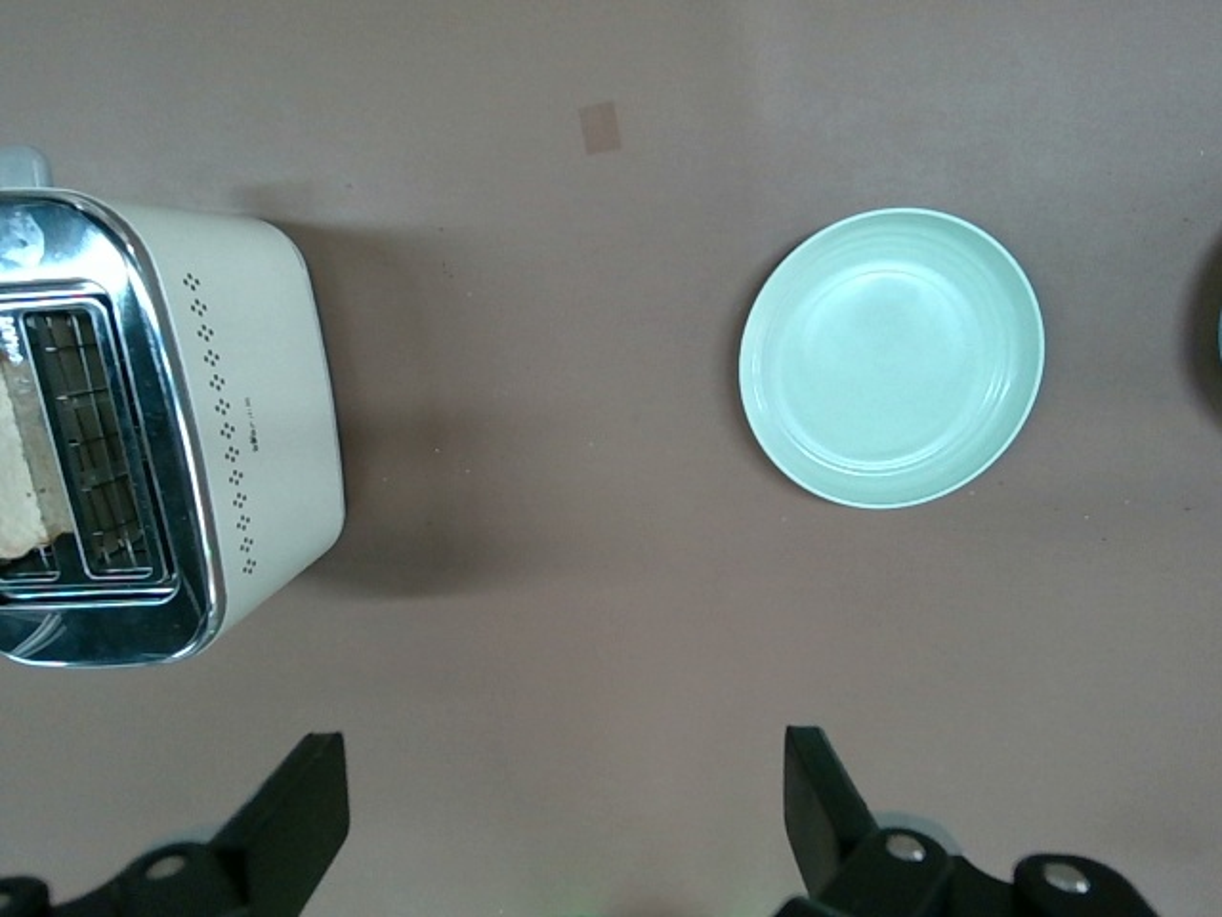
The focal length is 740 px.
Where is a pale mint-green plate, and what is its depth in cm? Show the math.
Position in the image: (892, 358)
Edges: (781, 469), (1001, 248)
Size in the image = √((1001 − 781)² + (469 − 248)²) = 312 px
Actual size ≈ 19.9 cm
Depth = focal length × actual size ÷ size in the image = 740 × 19.9 ÷ 312 = 47.2 cm
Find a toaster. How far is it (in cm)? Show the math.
Position in the image: (172, 478)
Edges: (171, 209), (171, 660)
Size in the image = 660 − 209 = 451 px
Actual size ≈ 24.5 cm
Depth = focal length × actual size ÷ size in the image = 740 × 24.5 ÷ 451 = 40.2 cm
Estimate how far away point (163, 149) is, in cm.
50.9
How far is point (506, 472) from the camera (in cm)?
54.9
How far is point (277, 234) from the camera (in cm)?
49.6
